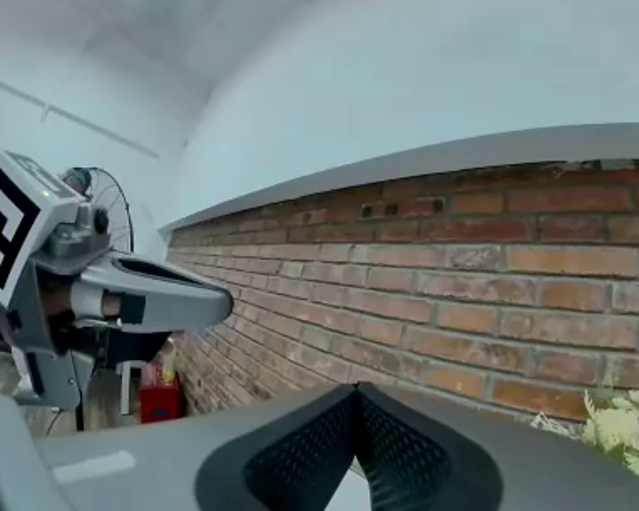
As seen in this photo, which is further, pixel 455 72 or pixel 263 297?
pixel 263 297

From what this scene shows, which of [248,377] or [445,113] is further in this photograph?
[248,377]

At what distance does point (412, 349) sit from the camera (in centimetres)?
46.4

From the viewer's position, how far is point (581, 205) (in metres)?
0.30

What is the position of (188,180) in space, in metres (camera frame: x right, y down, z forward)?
(-0.973, -0.549, 1.773)

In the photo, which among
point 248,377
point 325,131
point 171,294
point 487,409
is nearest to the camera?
point 171,294

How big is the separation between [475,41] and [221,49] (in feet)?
8.53

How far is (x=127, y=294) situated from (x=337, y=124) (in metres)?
0.62

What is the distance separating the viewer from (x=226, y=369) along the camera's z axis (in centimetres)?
95.8

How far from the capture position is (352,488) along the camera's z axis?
405mm

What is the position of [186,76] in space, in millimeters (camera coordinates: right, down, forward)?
(-1568, -2014, 2453)

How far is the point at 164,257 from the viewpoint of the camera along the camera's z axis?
2369 millimetres

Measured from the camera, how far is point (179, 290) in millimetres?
155

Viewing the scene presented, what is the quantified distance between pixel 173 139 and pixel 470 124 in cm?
296.0

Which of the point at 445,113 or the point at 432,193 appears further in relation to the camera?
the point at 432,193

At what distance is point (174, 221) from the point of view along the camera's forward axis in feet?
5.78

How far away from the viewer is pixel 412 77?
1.559 feet

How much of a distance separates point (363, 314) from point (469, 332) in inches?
9.58

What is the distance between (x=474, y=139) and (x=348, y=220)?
0.39 m

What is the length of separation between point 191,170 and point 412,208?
179.4 centimetres

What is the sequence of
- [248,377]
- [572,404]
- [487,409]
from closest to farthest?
[572,404] < [487,409] < [248,377]

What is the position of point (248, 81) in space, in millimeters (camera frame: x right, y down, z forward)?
(-504, -1154, 1516)

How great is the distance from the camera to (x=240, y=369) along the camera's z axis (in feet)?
2.92
